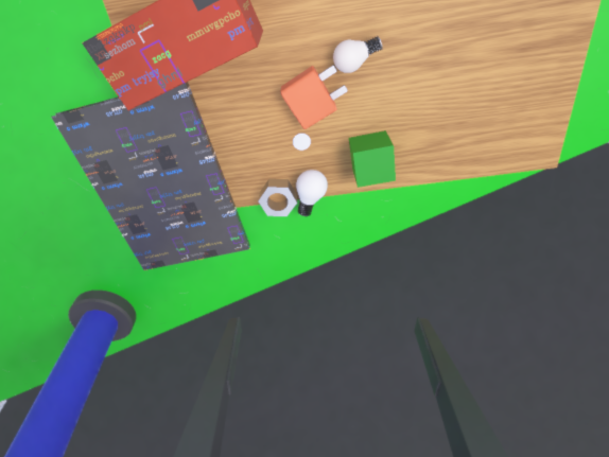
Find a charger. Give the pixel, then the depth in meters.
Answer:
(311,95), 0.386 meters

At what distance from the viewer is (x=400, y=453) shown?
1.992 ft

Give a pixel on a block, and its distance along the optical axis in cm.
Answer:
(372, 158), 40.7 cm

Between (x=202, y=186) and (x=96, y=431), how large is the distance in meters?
0.882

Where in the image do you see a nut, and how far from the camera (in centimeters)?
(276, 206), 47.2 centimeters

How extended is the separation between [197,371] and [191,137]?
2.377 ft

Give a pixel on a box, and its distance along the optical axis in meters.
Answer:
[176, 38], 0.303 meters

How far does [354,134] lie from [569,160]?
2.261 ft

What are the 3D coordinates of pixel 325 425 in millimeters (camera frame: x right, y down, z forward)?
(36, 346, 700)

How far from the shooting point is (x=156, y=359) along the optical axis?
109.1 cm

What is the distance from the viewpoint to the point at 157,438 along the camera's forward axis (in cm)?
87.2

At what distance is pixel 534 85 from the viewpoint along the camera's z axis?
1.349 feet

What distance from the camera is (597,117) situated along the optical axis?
43.3 centimetres

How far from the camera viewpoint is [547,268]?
71.7cm

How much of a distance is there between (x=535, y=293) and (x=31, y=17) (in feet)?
2.588

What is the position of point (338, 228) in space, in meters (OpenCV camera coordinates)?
(0.043, 0.000, 0.506)

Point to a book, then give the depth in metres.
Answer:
(157, 177), 0.445 metres

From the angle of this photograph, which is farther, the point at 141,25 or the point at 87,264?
the point at 87,264

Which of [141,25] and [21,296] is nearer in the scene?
[141,25]

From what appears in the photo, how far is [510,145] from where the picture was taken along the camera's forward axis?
44.8 centimetres

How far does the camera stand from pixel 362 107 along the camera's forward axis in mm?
418

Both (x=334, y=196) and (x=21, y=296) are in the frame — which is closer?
(x=334, y=196)

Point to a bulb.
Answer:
(354, 53)
